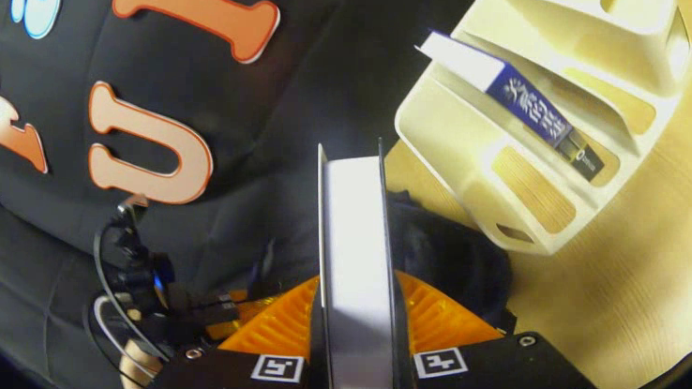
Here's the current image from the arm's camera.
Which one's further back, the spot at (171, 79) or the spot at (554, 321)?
The spot at (171, 79)
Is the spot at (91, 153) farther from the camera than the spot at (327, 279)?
Yes
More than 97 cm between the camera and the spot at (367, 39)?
No
